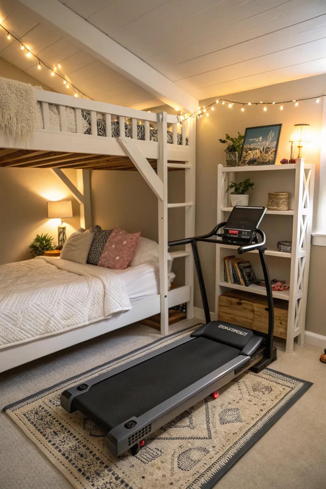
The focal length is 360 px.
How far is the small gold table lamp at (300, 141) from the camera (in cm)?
292.0
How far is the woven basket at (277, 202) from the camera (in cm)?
303.7
